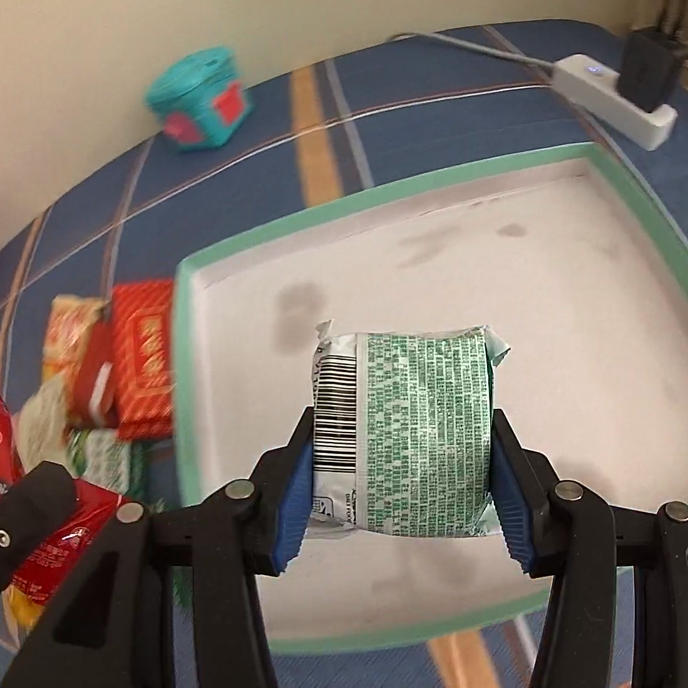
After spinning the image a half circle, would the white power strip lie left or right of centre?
left
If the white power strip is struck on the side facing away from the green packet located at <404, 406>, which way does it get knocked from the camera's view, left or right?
left
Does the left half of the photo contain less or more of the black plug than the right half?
less
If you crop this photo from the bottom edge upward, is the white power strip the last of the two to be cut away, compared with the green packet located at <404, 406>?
yes
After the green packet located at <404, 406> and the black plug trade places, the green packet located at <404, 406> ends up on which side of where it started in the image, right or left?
right
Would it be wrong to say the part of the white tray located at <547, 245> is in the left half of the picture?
yes
